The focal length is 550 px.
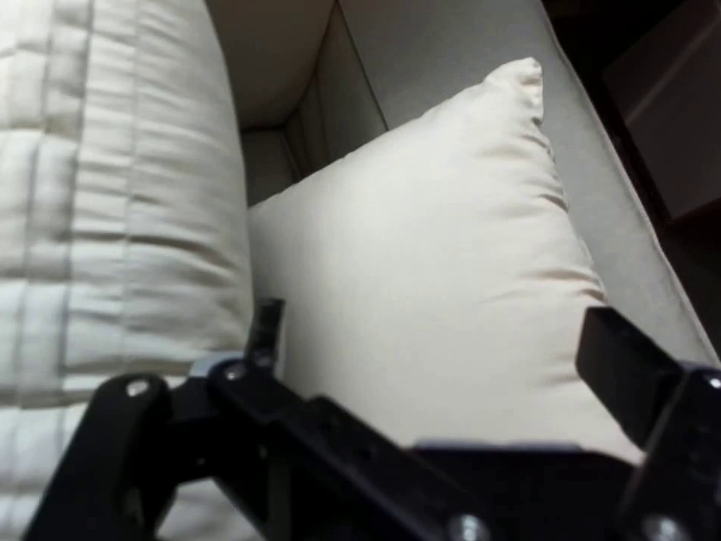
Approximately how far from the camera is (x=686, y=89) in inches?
54.89

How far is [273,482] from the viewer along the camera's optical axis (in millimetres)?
96

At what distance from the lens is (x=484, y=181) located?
312 millimetres

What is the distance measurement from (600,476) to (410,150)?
0.26 metres

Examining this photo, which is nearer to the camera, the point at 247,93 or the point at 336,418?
the point at 336,418

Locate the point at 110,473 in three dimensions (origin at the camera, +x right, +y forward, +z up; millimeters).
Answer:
(-39, 82, -31)

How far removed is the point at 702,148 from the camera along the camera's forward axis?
4.572 feet

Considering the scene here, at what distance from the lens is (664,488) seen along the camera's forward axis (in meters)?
0.08

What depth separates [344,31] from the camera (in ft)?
1.52

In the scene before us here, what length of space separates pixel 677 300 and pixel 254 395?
52.9 cm

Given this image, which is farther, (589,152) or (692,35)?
(692,35)

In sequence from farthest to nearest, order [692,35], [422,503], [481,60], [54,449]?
[692,35], [481,60], [54,449], [422,503]

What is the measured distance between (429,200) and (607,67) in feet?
4.91

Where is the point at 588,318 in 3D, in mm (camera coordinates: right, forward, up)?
(64, 162, -14)

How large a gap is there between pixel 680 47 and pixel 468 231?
139.3 centimetres

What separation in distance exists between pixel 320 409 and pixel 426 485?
0.03 metres

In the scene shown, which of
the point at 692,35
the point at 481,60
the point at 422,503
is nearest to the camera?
the point at 422,503

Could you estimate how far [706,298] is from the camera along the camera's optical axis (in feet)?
5.09

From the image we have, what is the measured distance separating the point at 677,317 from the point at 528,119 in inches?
11.83

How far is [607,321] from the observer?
0.15 m

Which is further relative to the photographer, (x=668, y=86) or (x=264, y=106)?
(x=668, y=86)

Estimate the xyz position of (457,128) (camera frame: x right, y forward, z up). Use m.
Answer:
(0.056, 0.330, 0.083)

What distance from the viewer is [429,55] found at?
0.47m
